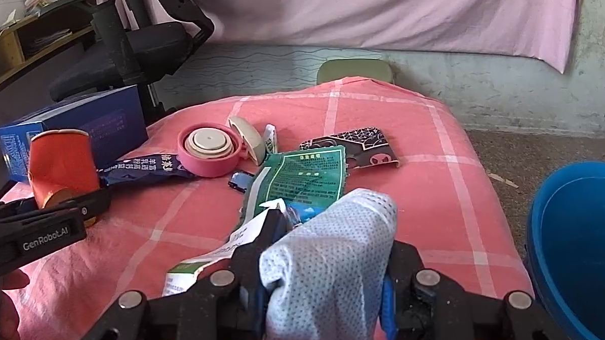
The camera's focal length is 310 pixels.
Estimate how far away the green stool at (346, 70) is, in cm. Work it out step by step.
Actual size ≈ 22.9 cm
Opposite edges: (318, 71), (392, 70)
Size in the image = sqrt((392 - 318)^2 + (71 - 70)^2) = 74 px
Distance from the camera = focal length * actual size / size in the image = 310 * 22.9 / 74 = 95.9 cm
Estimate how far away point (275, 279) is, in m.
0.076
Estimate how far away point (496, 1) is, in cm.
81.1
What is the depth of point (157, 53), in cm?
68.9
